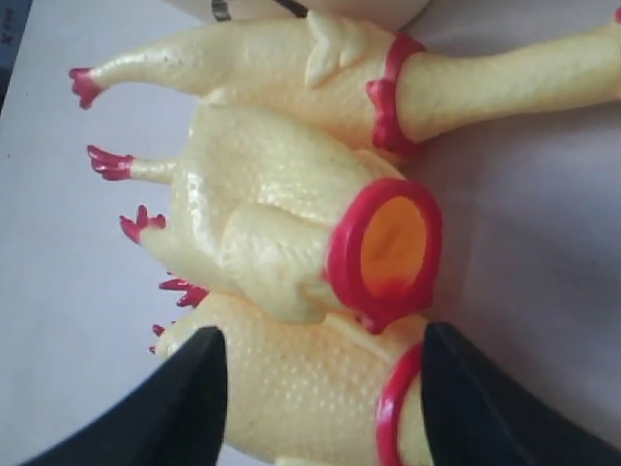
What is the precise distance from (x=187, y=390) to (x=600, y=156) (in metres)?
0.190

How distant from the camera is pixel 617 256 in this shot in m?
0.201

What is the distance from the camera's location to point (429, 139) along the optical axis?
269 millimetres

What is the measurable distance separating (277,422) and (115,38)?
467mm

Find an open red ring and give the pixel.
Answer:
(387, 247)

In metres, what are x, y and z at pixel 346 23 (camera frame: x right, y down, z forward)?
(0.016, -0.093, 0.238)

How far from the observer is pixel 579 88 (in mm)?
188

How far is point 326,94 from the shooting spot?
0.246 m

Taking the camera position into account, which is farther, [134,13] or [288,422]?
[134,13]

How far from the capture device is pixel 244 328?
0.764ft

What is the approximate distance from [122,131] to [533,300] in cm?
40.3

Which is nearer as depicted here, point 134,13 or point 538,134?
point 538,134

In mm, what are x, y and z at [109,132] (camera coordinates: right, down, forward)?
(-190, -96, 517)

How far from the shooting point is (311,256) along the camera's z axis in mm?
176

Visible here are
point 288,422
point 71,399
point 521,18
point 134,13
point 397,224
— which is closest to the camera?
point 397,224

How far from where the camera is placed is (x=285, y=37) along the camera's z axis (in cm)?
25.1

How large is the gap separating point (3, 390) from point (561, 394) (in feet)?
1.750

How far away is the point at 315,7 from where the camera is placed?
26.2 centimetres
